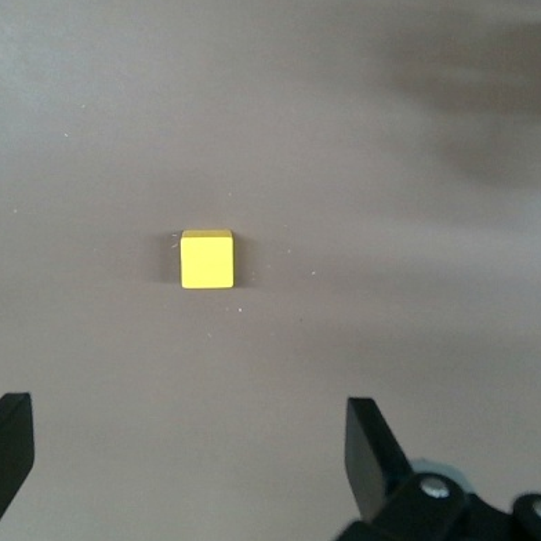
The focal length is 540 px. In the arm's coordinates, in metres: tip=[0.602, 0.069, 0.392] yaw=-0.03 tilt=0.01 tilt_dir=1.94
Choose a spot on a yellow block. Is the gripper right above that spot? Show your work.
Yellow block: pixel (206, 249)
Spot straight below the gripper: (217, 241)
Gap right in the picture ≈ -0.010 m
Gap up in the picture ≈ -0.006 m
Picture right, in the arm's axes = (cos(yaw), sin(yaw)) = (cos(-0.03), sin(-0.03)) = (1.000, -0.030)
Picture up, in the arm's axes = (-sin(yaw), cos(yaw)) = (0.030, 1.000)
Move = gap right · picture right + gap up · picture up = -0.010 · (1.000, -0.030) + (-0.006) · (0.030, 1.000) = (-0.010, -0.006) m
New position = tip + move = (0.602, 0.069) + (-0.010, -0.006) = (0.592, 0.063) m
Length of the move = √((-0.010)² + (-0.006)²) = 0.012 m
Lined up (within 0.02 m)? 0.012 < 0.02, so yes
